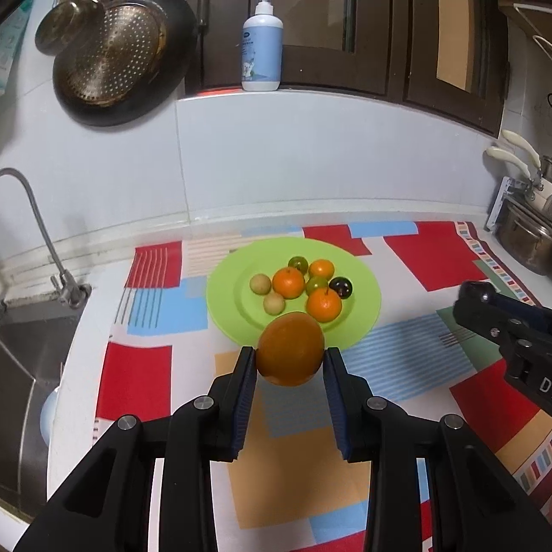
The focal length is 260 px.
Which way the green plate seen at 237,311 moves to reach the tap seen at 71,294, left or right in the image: left.
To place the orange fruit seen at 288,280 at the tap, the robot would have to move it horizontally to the left in the image.
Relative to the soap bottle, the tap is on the left in the image.
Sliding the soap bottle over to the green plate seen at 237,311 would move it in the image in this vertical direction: down.
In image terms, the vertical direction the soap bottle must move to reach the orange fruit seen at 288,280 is down.
